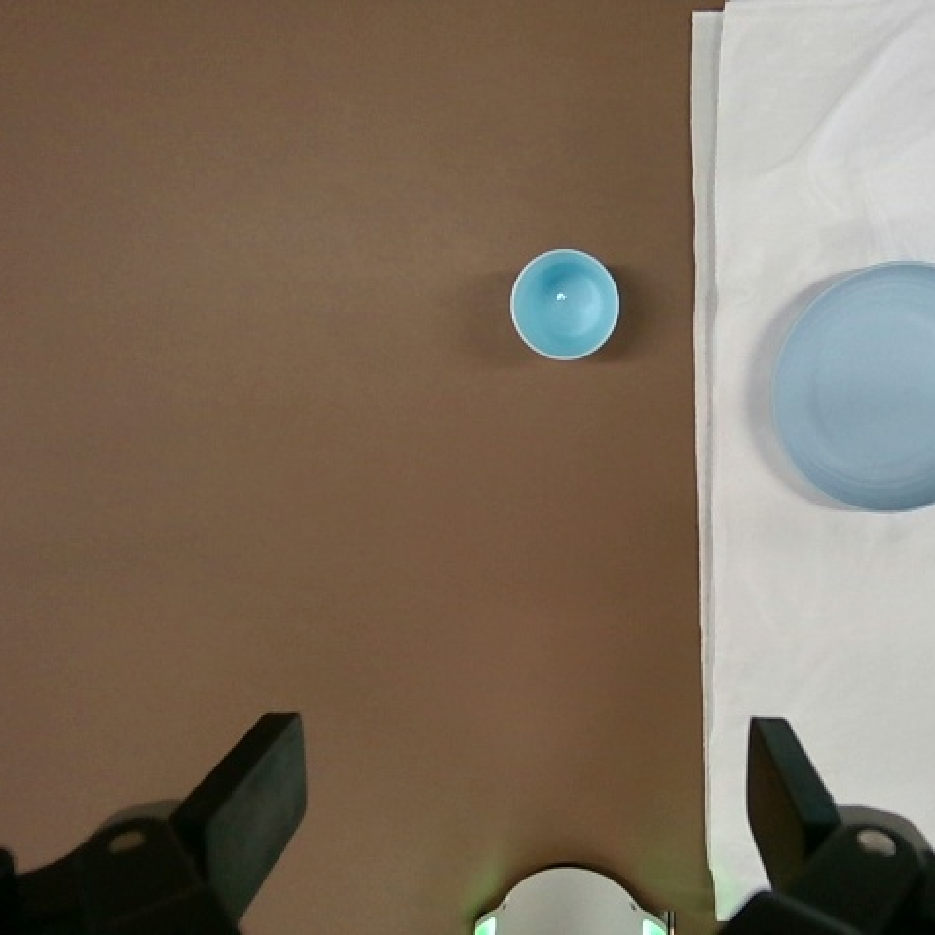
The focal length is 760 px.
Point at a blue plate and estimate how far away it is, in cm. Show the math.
Location: (898, 374)
Opposite edges: (897, 263), (897, 509)
Apparent size = 509 − 263 = 246 px
Physical size ≈ 19.7 cm
Depth = focal length × physical size / apparent size = 760 × 19.7 / 246 = 60.9 cm
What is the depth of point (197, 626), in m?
0.685
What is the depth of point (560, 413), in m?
0.633
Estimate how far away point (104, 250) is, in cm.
61.9
